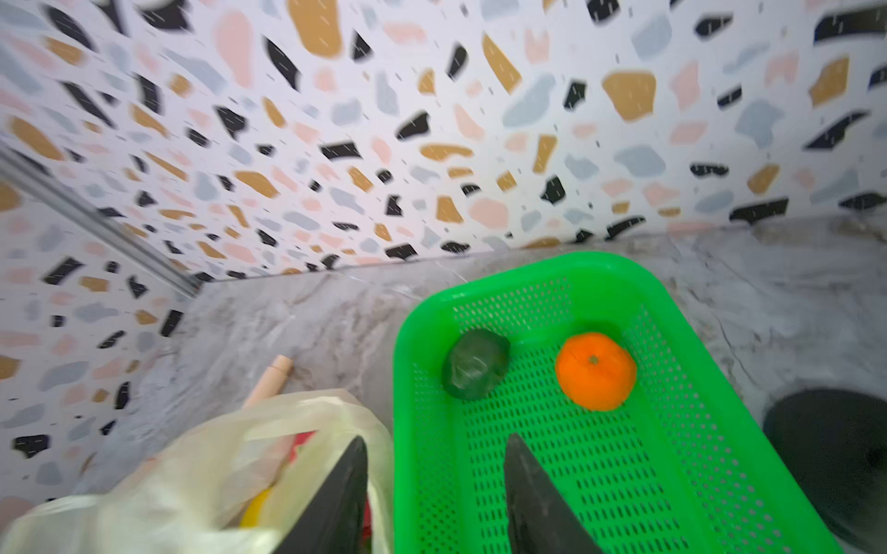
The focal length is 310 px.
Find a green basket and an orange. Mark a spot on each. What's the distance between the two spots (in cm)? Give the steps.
Green basket: at (670, 474), depth ~ 27.6 cm
Orange: at (596, 370), depth ~ 29.1 cm
Difference across the image ~ 10.1 cm
Depth difference = 29.1 - 27.6 = 1.5 cm
Total distance = sqrt(difference across the image**2 + depth difference**2) = sqrt(10.1**2 + 1.5**2) = 10.2 cm
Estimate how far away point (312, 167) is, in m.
0.444
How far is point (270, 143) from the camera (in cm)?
42.2
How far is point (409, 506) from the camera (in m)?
0.256
